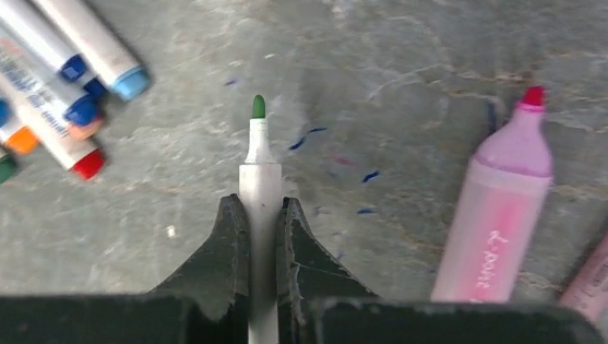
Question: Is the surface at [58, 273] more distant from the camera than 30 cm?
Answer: no

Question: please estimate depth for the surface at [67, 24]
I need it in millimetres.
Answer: 151 mm

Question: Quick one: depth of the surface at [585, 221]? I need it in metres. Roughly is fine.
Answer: 0.16 m

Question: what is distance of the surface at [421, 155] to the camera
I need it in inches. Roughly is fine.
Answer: 6 in

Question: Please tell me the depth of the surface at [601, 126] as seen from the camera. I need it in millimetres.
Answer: 148 mm

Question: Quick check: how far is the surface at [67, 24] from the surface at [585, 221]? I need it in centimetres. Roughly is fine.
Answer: 18 cm

